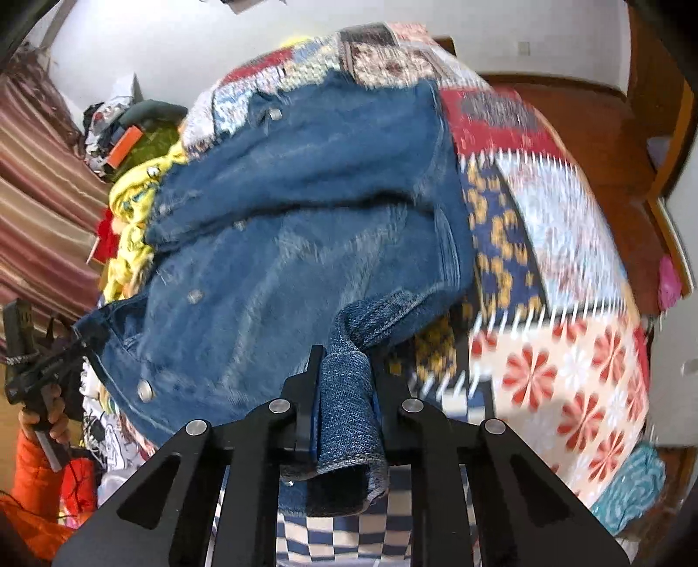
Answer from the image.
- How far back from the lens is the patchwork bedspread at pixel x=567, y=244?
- About 0.146 m
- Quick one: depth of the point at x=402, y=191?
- About 0.185 m
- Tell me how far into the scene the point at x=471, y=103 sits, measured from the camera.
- About 0.246 m
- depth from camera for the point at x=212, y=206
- About 0.278 m
